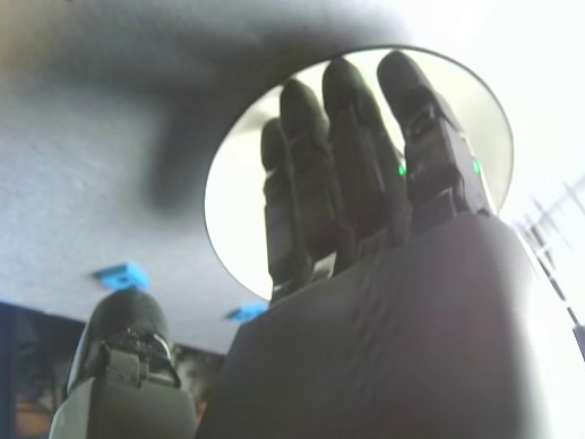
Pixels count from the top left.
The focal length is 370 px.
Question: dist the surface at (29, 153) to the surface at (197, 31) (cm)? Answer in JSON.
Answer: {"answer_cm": 10.1}

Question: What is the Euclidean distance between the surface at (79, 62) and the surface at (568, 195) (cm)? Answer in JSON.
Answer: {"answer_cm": 61.0}

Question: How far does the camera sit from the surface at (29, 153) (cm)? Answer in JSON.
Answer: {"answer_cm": 17.7}

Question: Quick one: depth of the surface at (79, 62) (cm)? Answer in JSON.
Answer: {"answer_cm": 14.5}

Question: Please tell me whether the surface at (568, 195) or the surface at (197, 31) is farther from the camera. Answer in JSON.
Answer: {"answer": "surface at (568, 195)"}

